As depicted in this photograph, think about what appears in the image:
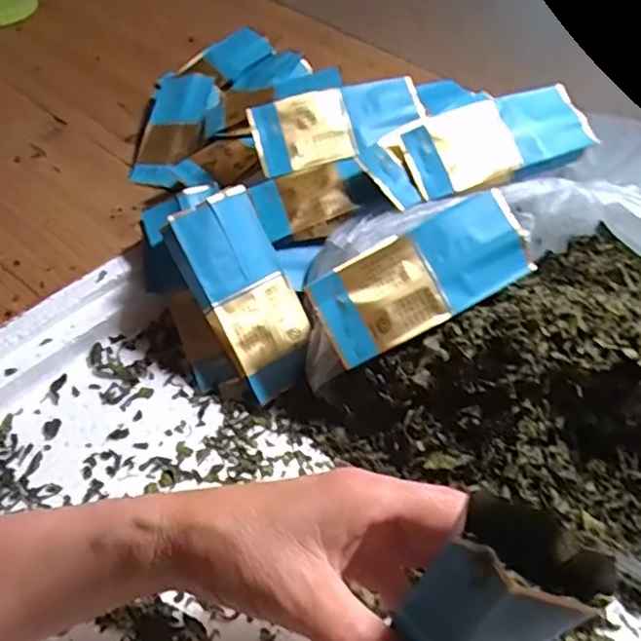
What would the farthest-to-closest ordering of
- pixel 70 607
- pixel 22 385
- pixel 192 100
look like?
pixel 192 100 → pixel 22 385 → pixel 70 607

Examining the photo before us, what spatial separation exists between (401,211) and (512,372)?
13.3 centimetres

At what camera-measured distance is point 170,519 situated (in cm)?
23.4

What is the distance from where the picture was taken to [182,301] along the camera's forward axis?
0.409 metres

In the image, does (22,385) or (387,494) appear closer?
(387,494)

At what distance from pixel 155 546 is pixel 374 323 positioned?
0.557ft

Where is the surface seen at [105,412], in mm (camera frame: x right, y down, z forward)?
(-134, 58, 368)

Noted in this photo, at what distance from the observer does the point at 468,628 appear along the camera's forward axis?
186 mm

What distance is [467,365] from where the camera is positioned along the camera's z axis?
333mm

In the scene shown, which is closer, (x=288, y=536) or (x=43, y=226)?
(x=288, y=536)

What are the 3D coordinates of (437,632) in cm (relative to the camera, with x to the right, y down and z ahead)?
(3.9, 10.3, 19.4)

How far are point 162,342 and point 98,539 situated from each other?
0.183 meters

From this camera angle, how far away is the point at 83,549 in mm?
234

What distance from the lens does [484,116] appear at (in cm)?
40.4

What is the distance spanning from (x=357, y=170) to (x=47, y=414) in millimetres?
267

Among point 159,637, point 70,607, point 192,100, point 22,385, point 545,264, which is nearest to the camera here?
point 70,607

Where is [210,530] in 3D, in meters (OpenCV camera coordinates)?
(-0.042, 0.081, 0.226)

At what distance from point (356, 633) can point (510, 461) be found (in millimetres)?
154

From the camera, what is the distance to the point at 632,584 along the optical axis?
321mm

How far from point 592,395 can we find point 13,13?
0.815 metres

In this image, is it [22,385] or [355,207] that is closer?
[22,385]

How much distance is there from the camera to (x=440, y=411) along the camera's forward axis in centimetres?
34.4

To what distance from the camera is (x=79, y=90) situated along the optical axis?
674 millimetres
